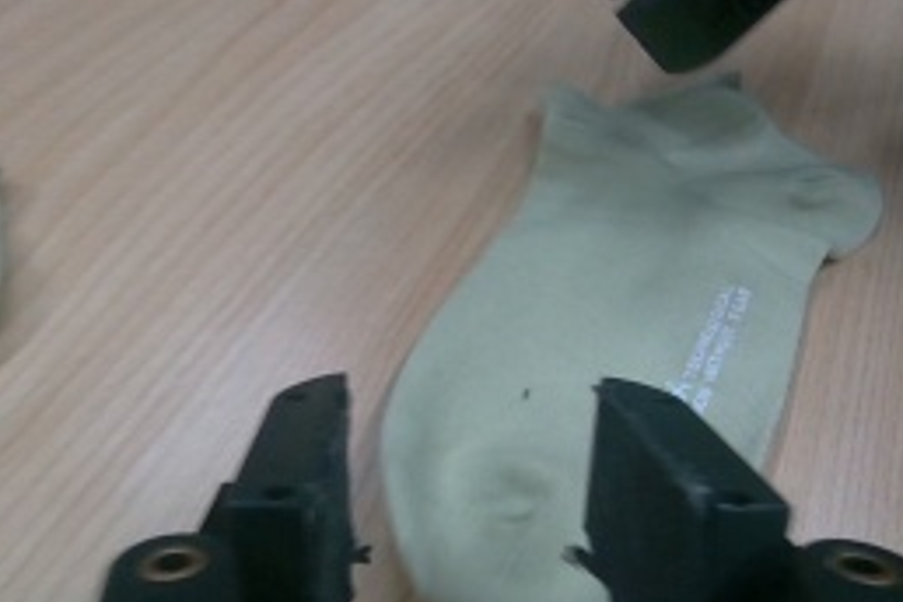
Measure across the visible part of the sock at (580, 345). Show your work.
Physical size: about 7.9 cm
Opposite edges: (462, 281), (766, 447)
Apparent size = sqrt((766 - 462)^2 + (447 - 281)^2) = 346 px
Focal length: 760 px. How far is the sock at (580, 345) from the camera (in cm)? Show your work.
Depth = focal length * physical size / apparent size = 760 * 7.9 / 346 = 17.4 cm
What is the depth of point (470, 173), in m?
0.214
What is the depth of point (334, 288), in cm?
18.5
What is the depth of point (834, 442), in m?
0.167
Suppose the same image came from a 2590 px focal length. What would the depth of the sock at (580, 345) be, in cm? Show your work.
Depth = focal length * physical size / apparent size = 2590 * 7.9 / 346 = 59.1 cm
